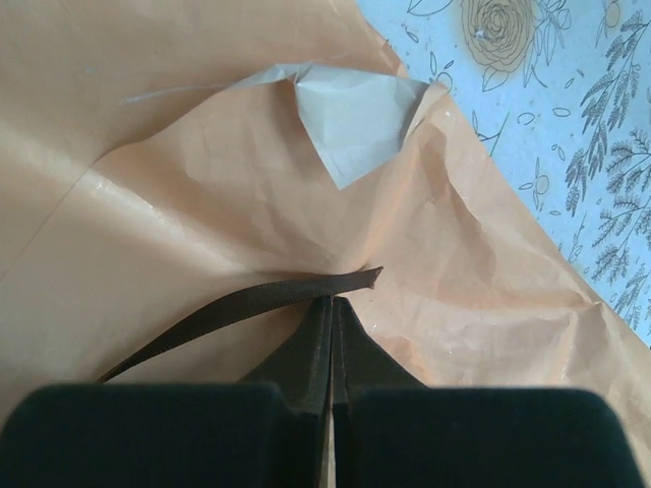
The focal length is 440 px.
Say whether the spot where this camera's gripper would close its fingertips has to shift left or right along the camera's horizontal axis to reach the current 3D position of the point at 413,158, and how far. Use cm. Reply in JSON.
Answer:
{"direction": "right", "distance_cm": 2.8}

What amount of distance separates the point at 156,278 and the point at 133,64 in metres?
0.062

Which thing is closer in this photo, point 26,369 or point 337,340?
point 337,340

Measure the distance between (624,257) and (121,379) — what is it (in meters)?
0.267

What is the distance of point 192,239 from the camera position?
135 millimetres

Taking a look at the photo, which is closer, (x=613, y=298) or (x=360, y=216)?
(x=360, y=216)

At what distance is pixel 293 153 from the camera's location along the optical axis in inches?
5.30

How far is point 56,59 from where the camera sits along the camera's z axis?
11.7cm

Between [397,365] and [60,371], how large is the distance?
0.328 feet

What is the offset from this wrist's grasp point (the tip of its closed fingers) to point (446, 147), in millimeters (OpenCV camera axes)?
(39, -54, 4)

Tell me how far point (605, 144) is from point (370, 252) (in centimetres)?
15.9

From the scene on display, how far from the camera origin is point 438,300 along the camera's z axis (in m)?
0.168

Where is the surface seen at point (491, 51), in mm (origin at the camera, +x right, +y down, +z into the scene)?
(69, -80, 179)

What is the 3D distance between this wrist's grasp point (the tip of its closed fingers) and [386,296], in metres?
0.022

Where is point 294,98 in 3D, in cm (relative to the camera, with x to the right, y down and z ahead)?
(-0.9, -4.4, 13.2)

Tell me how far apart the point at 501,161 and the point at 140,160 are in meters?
0.147

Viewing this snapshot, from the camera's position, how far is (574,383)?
194 millimetres

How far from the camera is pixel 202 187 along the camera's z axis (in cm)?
12.9

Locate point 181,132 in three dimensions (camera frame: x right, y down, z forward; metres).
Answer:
(-0.041, -0.032, 0.125)

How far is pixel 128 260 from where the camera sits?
0.130m

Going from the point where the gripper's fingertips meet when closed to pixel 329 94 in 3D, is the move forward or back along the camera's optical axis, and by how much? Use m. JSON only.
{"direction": "back", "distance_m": 0.028}

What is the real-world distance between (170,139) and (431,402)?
114 millimetres

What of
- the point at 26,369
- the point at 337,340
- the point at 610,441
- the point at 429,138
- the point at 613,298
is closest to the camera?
the point at 610,441

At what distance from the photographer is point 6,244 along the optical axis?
120mm

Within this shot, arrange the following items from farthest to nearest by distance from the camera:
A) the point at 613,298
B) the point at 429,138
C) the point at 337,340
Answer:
the point at 613,298
the point at 429,138
the point at 337,340

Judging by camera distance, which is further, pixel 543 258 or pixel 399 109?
pixel 543 258

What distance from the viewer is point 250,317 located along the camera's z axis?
14.3 centimetres
